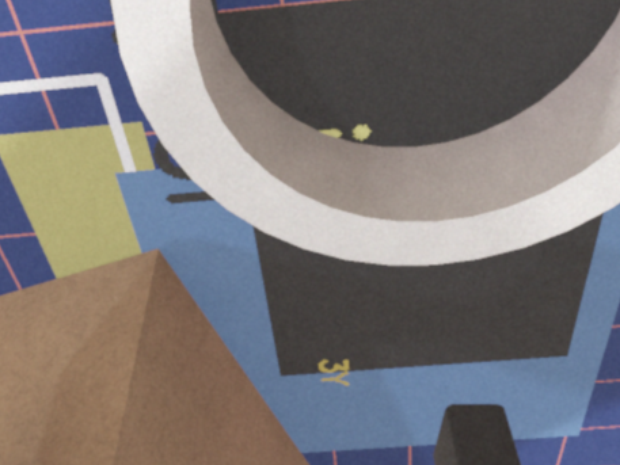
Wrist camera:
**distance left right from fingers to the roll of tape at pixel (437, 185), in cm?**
right 4.2 cm

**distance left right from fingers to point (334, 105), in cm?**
right 2.2 cm

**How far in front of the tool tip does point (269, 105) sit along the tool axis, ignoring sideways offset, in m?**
approximately 0.050 m

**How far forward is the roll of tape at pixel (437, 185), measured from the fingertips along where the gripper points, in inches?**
approximately 1.5 in

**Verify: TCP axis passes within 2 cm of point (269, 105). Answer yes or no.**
no

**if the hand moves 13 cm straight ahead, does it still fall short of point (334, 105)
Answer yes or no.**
no

